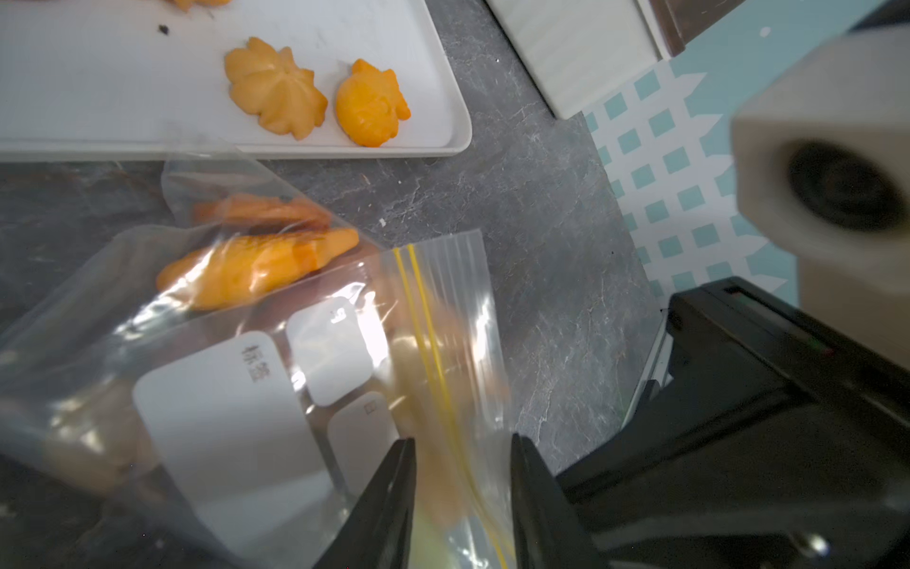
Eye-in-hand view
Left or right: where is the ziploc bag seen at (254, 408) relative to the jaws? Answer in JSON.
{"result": "left"}
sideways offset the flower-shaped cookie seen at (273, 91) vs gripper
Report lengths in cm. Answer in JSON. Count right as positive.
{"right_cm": -8.3}
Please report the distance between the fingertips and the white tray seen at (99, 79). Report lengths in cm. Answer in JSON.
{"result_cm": 16.7}
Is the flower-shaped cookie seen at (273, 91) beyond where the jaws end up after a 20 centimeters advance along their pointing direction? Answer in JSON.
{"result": false}
